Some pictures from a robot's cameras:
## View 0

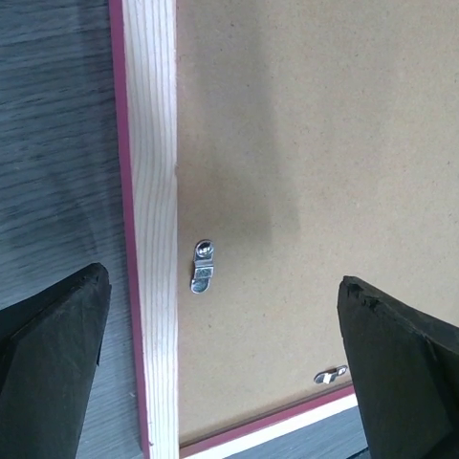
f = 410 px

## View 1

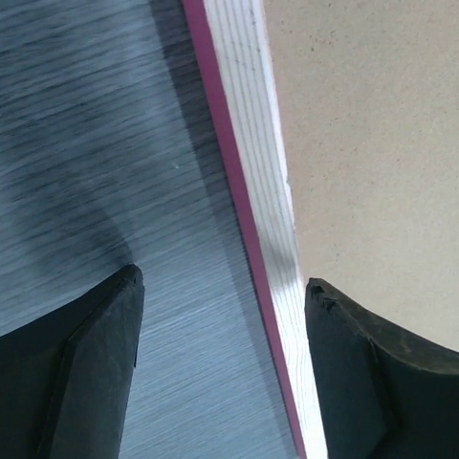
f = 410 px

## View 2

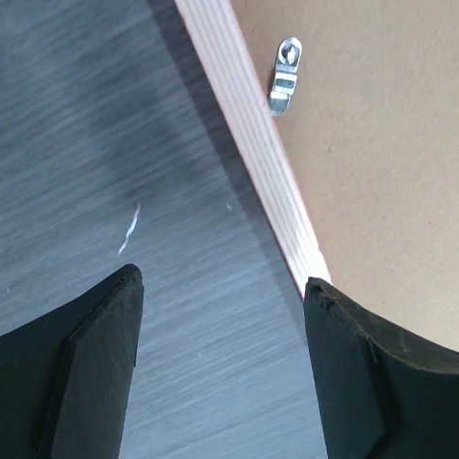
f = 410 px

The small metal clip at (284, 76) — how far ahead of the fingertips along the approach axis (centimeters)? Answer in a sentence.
Counting only the direction the gripper points, the small metal clip at (284, 76) is ahead of the jaw tips by 5.3 centimeters.
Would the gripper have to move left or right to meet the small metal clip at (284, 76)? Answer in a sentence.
Measured against the claw, the small metal clip at (284, 76) lies right.
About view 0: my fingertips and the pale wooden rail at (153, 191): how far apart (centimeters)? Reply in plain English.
Straight-line range from the fingertips to the pale wooden rail at (153, 191): 4.0 centimeters.
